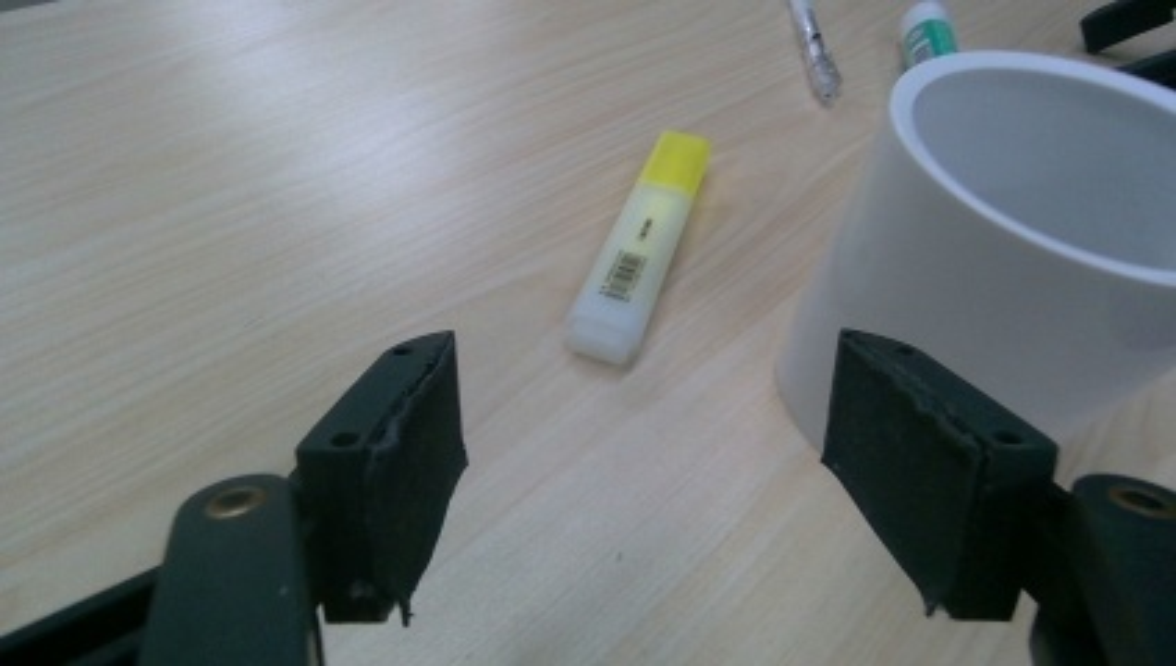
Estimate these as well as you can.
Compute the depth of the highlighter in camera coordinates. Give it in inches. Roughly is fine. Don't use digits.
Nine inches.
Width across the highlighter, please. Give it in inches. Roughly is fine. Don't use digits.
One inch.
